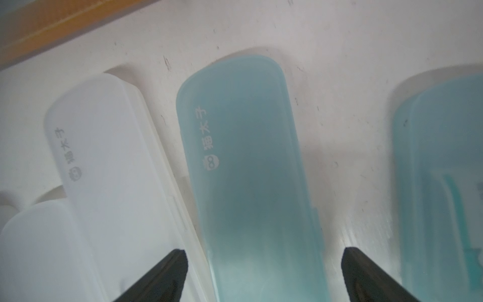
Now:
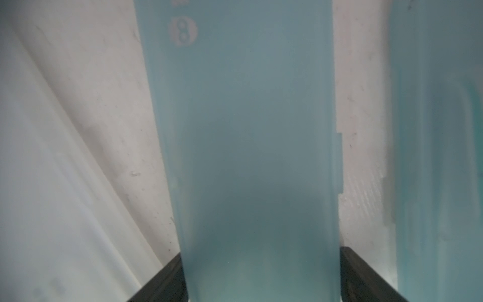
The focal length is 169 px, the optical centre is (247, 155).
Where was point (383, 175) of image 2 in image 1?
[389, 236]
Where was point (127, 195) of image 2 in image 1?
[193, 225]
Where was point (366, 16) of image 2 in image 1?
[374, 121]
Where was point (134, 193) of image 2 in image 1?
[198, 224]
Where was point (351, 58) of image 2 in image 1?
[363, 147]
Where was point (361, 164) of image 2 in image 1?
[371, 225]
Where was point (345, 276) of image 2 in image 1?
on the gripper
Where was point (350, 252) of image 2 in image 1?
on the gripper
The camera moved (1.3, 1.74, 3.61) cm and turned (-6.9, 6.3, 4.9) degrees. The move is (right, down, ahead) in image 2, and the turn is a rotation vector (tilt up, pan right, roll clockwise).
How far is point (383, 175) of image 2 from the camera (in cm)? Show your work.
Match in image 1: (389, 236)
Lens distortion: small, but non-square pixels can throw off triangulation
Depth by eye ~ 8.4 cm
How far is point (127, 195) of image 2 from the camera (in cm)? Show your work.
Match in image 1: (193, 225)
Lens distortion: small
With the camera's turn undone = (193, 225) rotated by (6.9, -6.3, -4.9) degrees = (180, 209)
Shift in x = 180 - 127 = 53 px
Pixels from centre = 180 - 247 = -67 px
Depth = (focal length * move right - pixels from centre * move ahead) / shift = (169 * 1.3 - (-67) * 3.61) / 53 = (219.7 - (-241.87)) / 53 = 461.57 / 53 = 8.7 cm
